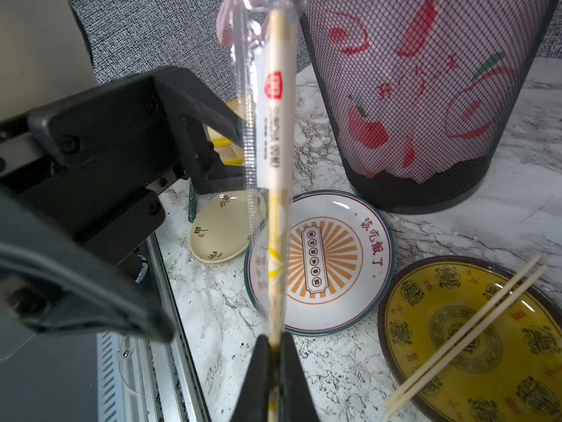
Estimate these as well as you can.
For the small cream dish at (214,238) versus the orange sunburst at (340,252), the deeper object is the small cream dish.
As the crow flies, the orange sunburst at (340,252) to the yellow plate at (529,380) is nineteen centimetres.
From the lens, the yellow plate at (529,380) is about twenty-one centimetres away.
From the viewpoint of this photo, the point at (325,261) is thirty-four centimetres away.
The camera is separated from the point at (482,129) by twenty-five centimetres.
The camera is separated from the point at (519,236) by twenty-eight centimetres.
